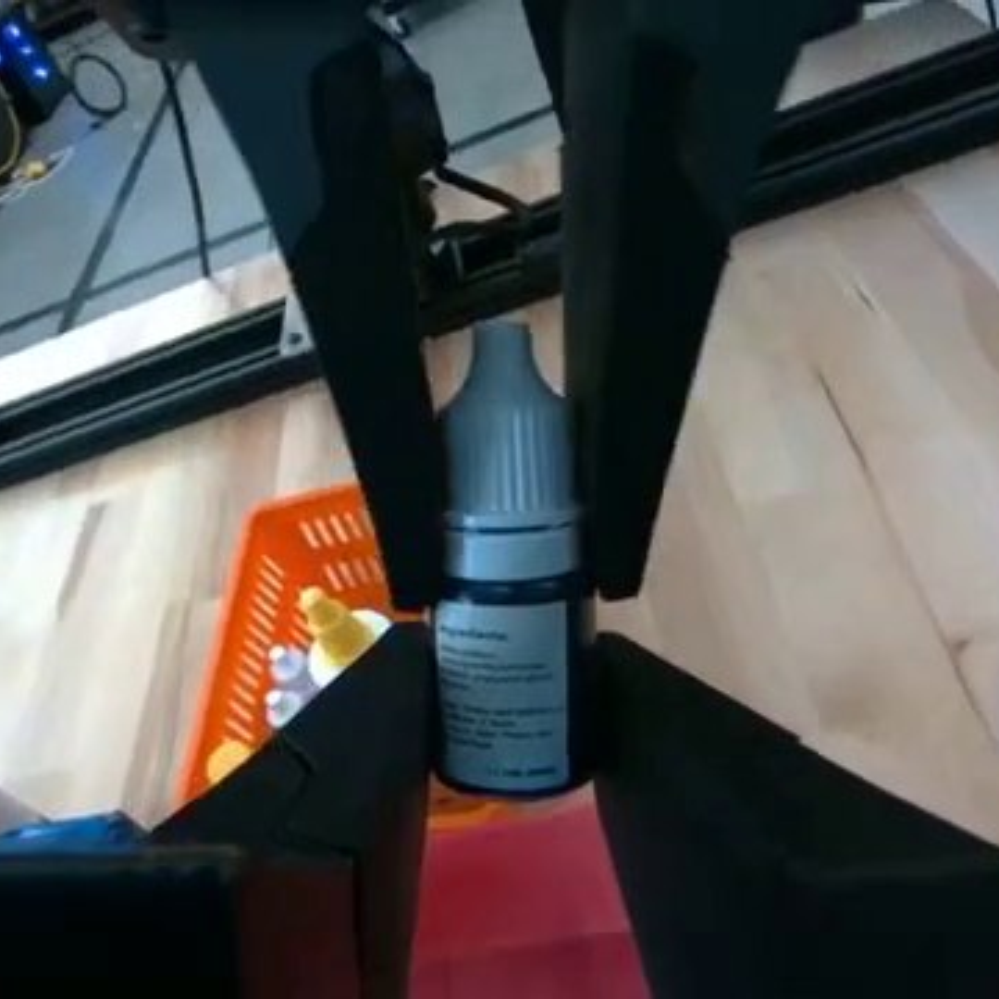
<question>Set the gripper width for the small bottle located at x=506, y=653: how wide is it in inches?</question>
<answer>0.5 inches</answer>
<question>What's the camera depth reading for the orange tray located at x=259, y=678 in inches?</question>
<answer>13.7 inches</answer>
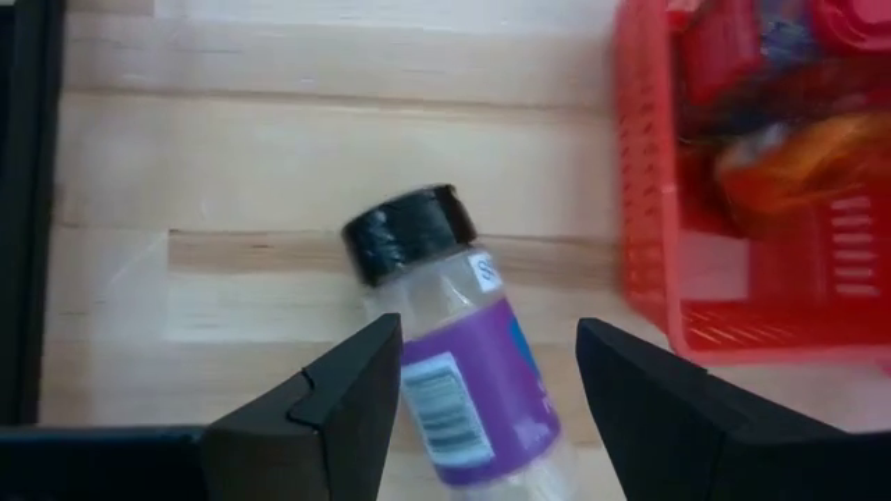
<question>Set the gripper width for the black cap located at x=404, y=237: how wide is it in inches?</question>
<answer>0.9 inches</answer>
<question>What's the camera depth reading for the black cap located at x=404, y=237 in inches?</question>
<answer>5.6 inches</answer>
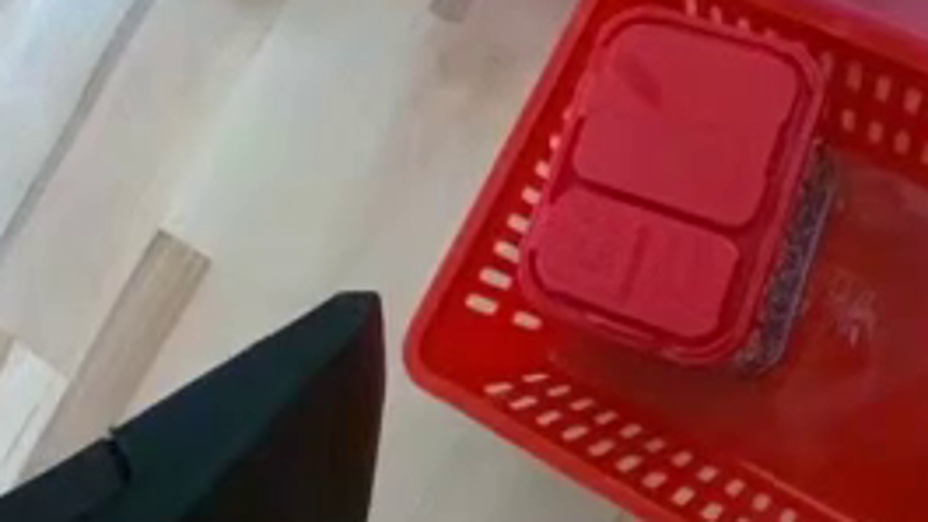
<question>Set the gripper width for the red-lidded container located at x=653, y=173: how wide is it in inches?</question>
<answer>1.9 inches</answer>
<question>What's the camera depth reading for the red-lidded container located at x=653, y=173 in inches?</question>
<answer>8.7 inches</answer>
